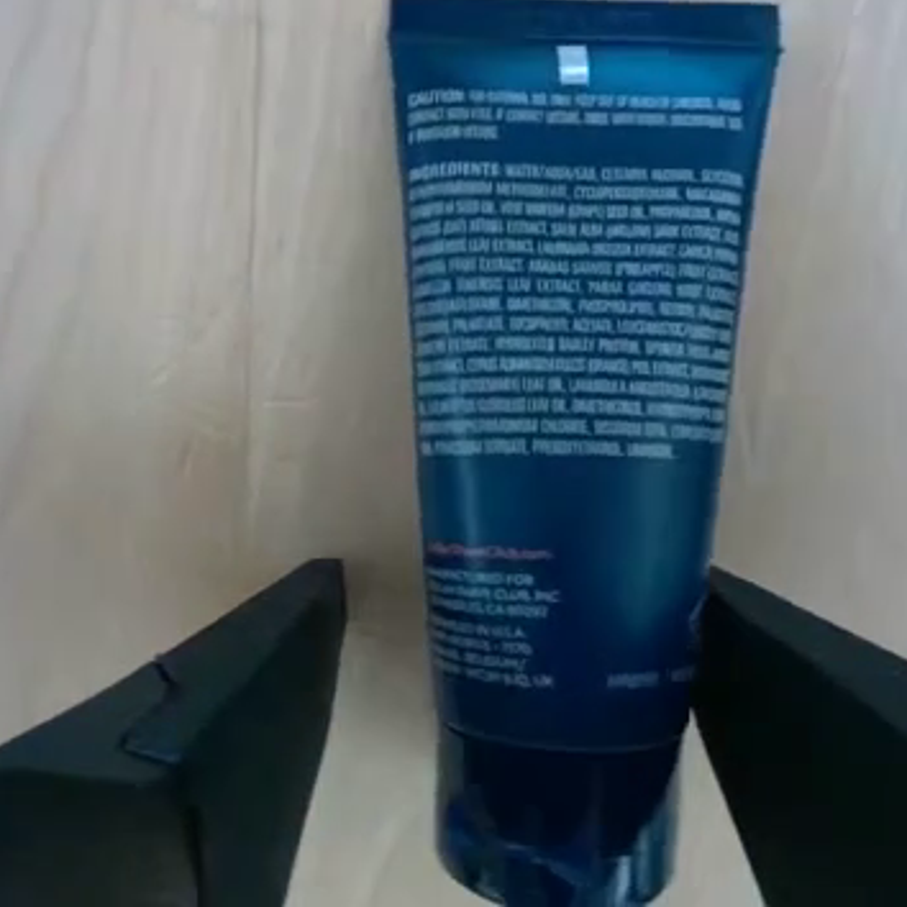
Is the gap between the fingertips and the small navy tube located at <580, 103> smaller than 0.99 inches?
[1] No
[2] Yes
1
